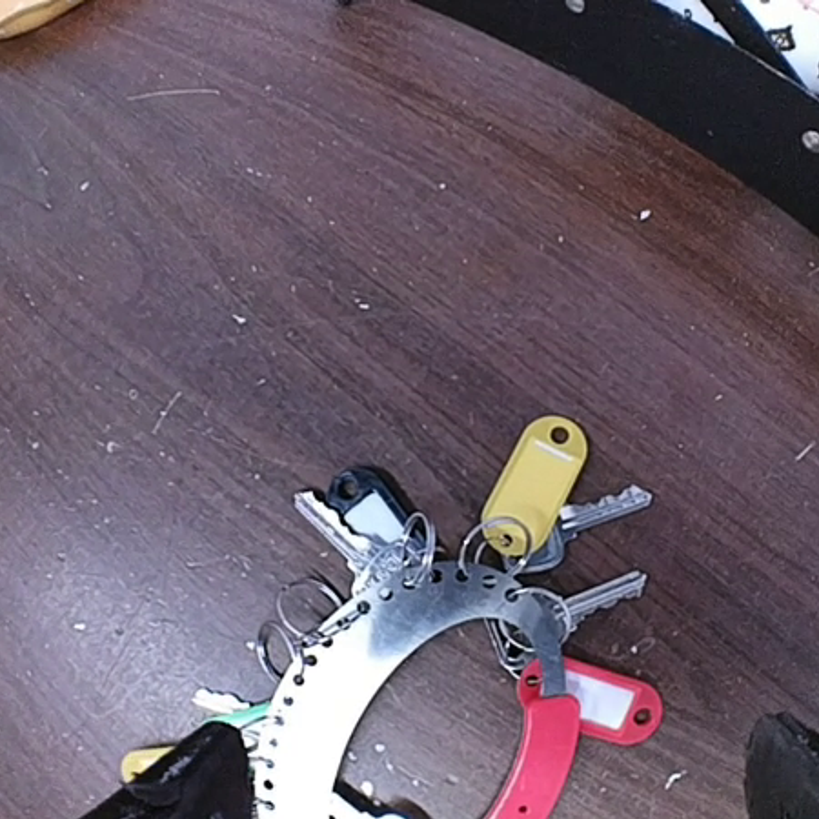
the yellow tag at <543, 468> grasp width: 0.9 inches.
